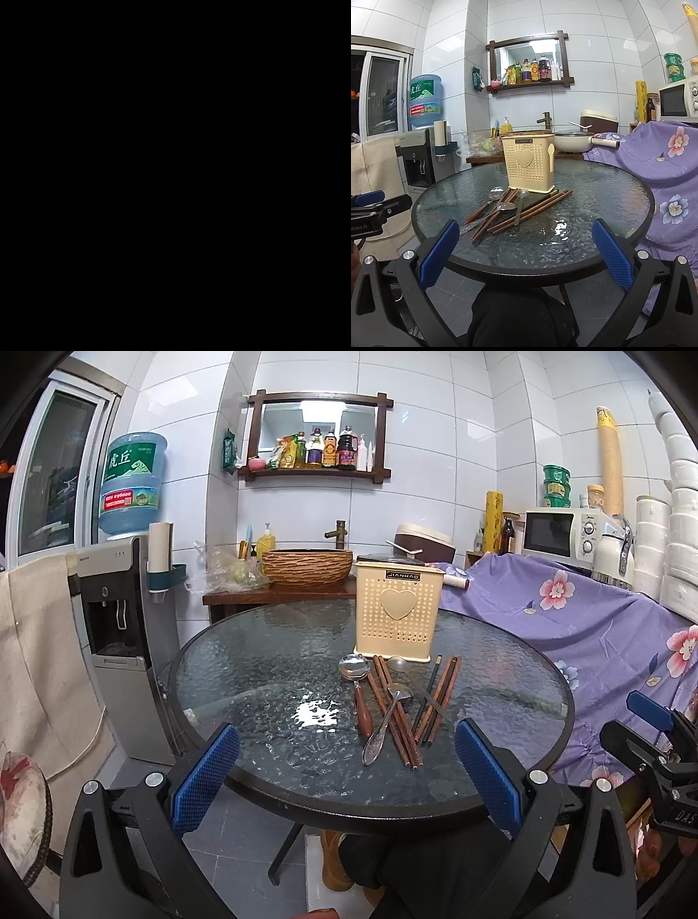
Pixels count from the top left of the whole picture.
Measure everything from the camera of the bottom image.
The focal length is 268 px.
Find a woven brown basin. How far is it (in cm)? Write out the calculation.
Pixel: (306, 566)
Edges: (306, 588), (307, 549)
Size in the image = √((307 - 306)² + (588 - 549)²) = 39 px
True size ≈ 14.5 cm
Depth = focal length · true size / size in the image = 268 · 14.5 / 39 = 99.6 cm
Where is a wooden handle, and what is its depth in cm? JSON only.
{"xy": [357, 687], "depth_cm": 35.1}
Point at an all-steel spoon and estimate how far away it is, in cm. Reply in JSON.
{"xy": [384, 723], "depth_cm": 28.1}
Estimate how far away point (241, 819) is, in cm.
77.2
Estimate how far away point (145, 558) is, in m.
0.664
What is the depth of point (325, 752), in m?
0.247
